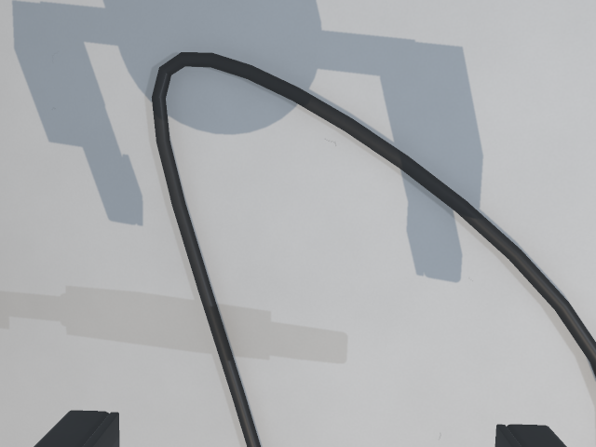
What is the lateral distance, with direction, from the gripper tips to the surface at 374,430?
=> right by 2.4 cm
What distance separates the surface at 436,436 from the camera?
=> 18.3 cm
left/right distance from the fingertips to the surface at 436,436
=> right by 4.5 cm
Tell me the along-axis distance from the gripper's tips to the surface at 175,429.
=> 7.2 cm
